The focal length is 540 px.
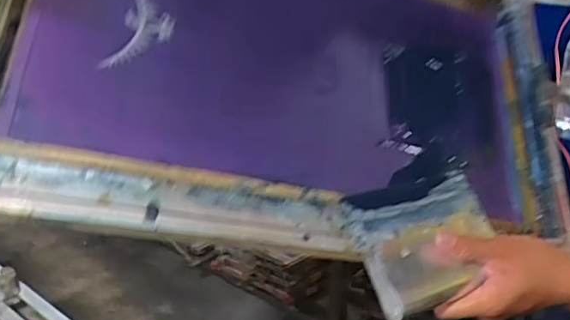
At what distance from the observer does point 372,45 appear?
0.54m

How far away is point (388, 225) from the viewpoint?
16.86 inches

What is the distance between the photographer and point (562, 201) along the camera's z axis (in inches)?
20.86

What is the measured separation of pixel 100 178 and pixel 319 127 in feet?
0.84

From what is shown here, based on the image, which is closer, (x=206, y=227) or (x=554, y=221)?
(x=206, y=227)

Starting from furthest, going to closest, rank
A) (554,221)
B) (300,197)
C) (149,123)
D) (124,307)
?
(124,307)
(149,123)
(554,221)
(300,197)

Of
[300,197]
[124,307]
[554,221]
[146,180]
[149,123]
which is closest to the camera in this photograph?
[146,180]

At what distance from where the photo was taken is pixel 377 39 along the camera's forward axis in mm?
542

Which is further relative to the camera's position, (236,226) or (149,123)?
(149,123)

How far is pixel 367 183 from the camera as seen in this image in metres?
0.68

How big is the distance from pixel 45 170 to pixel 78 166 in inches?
0.84

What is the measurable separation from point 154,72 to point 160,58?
1.5 cm

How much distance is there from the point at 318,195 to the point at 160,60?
7.50 inches

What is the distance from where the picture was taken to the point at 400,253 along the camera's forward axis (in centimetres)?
41.9

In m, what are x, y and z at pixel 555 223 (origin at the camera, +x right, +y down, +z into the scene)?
(0.268, 0.063, 0.513)

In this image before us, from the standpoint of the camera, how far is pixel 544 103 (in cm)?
56.1

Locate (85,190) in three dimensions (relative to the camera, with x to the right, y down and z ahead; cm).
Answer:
(-13.8, 2.1, 39.2)

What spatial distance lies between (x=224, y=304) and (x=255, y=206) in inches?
59.50

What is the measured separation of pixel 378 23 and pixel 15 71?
325 millimetres

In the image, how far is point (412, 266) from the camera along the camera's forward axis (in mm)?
417

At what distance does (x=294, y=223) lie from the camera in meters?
0.43

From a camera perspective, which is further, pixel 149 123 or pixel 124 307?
pixel 124 307

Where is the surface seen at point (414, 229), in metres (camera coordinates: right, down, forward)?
(0.106, 0.057, 0.433)
